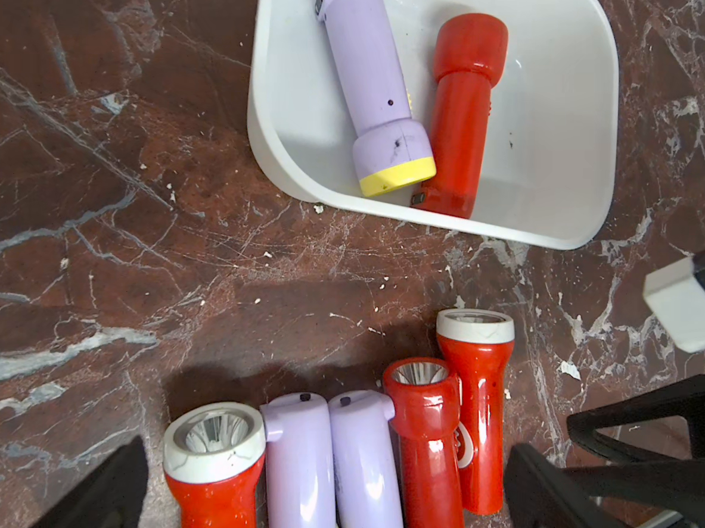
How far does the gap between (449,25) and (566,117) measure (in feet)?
0.368

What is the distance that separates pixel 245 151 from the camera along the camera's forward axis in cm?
22.6

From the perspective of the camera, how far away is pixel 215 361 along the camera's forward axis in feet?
0.725

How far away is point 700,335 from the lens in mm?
182

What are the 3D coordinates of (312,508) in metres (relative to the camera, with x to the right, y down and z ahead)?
(-0.022, 0.117, 0.212)

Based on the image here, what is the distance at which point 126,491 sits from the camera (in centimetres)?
8.6

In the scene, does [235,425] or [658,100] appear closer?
[235,425]

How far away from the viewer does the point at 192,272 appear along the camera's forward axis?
21.4cm

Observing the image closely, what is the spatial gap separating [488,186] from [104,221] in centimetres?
26.2

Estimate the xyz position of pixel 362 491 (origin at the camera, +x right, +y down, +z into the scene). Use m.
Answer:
(0.004, 0.116, 0.228)

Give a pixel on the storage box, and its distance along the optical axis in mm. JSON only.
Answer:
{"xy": [559, 68], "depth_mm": 300}

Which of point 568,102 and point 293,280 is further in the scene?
point 568,102

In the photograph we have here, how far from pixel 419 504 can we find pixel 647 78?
1.418 ft

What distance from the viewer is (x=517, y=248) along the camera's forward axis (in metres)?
0.332

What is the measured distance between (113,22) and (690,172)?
0.550 metres

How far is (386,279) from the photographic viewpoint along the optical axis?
273mm

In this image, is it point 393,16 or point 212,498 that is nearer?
point 212,498

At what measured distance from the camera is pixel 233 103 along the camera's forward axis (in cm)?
22.2
